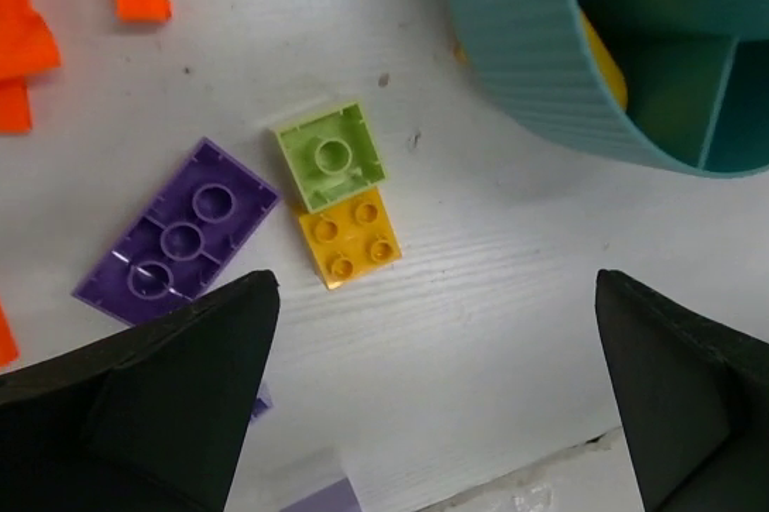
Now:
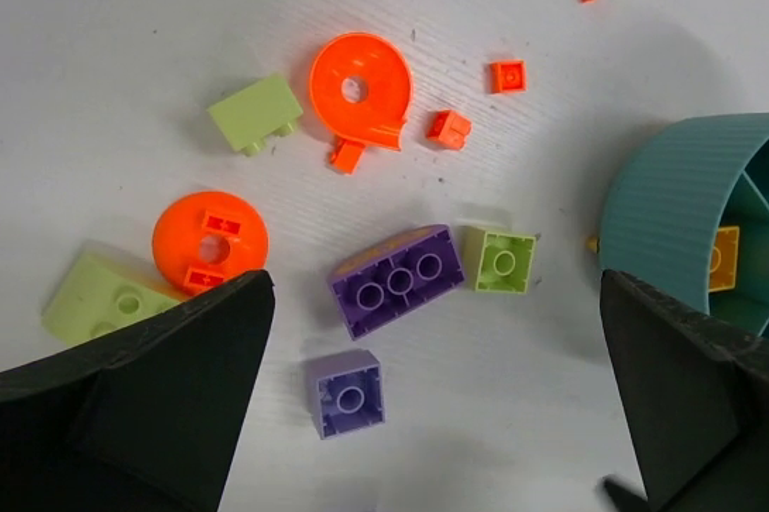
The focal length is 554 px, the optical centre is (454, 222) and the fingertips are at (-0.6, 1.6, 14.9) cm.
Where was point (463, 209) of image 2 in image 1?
[248, 98]
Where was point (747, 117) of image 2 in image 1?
out of view
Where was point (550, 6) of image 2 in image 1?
out of view
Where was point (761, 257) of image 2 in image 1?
out of view
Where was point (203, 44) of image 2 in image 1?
out of view
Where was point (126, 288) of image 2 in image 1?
out of view
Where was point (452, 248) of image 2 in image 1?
[234, 164]
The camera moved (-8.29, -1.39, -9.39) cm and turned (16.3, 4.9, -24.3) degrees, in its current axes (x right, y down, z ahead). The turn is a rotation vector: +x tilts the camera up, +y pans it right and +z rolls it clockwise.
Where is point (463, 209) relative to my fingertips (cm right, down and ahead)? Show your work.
Match in image 1: (248, 98)
Lens distortion: small
Corrected for the turn = (248, 98) rotated by (-16.3, -4.9, 24.3) degrees = (241, 169)
Parallax in x = 241 - 463 = -222 px
Pixels from centre = 241 - 454 = -213 px
Depth = (focal length · move right - pixels from centre · move ahead) / parallax = (554 · (-8.29) - (-213) · (-9.39)) / (-222) = (-4592.66 - 2000.07) / (-222) = -6592.73 / (-222) = 29.7 cm
Right of the camera = (x - centre x) · depth / focal length = (463 - 454) · 29.7 / 554 = 0.5 cm
Down from the camera = (y - centre y) · depth / focal length = (209 - 222) · 29.7 / 554 = -0.7 cm
From the fingertips = (right, down, depth) - fingertips = (0.5, -0.7, 29.7) - (-0.6, 1.6, 14.9) = (1.1, -2.3, 14.8) cm
Would closing now pinch that exact spot? no
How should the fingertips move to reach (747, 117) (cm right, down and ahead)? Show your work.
Match in image 1: out of view, so can't triangulate
Depth by eye ≈ 28.3 cm
Right of the camera = (x - centre x) · depth / focal length = (747 - 454) · 28.3 / 554 = 15.0 cm
Down from the camera = (y - centre y) · depth / focal length = (117 - 222) · 28.3 / 554 = -5.4 cm
From the fingertips = (right, down, depth) - fingertips = (15.0, -5.4, 28.3) - (-0.6, 1.6, 14.9) = (15.6, -7.0, 13.4) cm
Would closing now pinch that exact spot? no
